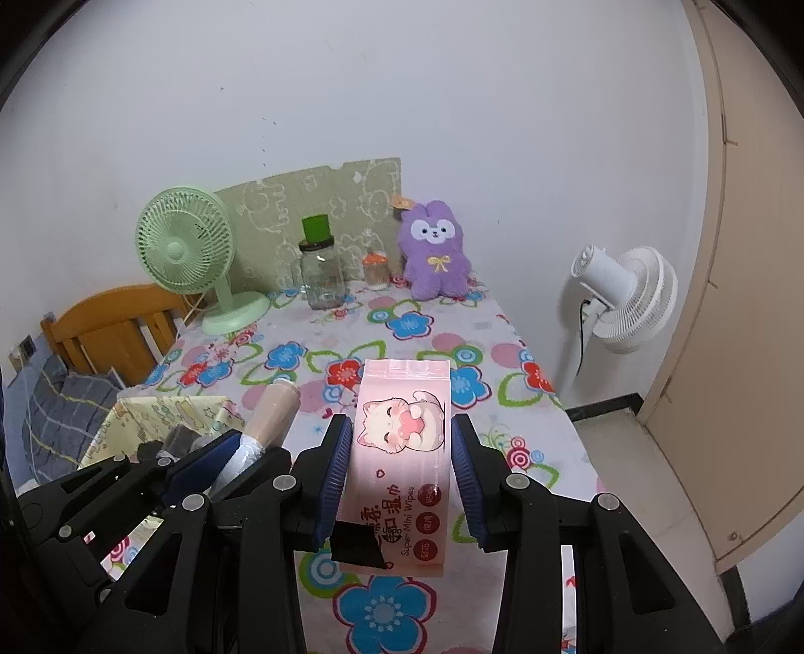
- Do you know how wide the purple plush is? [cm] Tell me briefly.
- That'd be about 11.8 centimetres.
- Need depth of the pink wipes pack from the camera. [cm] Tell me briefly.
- 10.8 centimetres.
